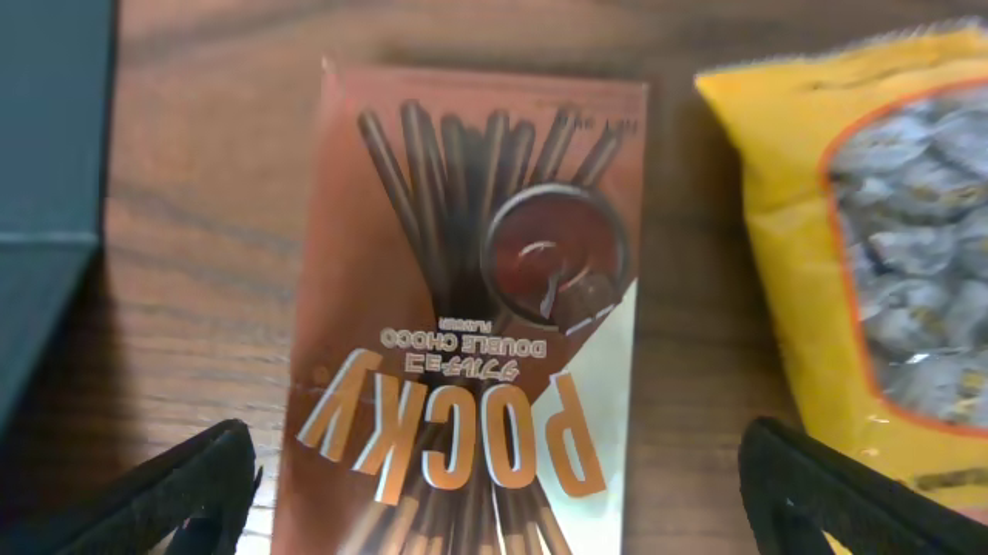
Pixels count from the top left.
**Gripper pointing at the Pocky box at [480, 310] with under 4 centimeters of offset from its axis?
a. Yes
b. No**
a. Yes

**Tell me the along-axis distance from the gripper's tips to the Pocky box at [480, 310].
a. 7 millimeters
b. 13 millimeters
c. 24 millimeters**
c. 24 millimeters

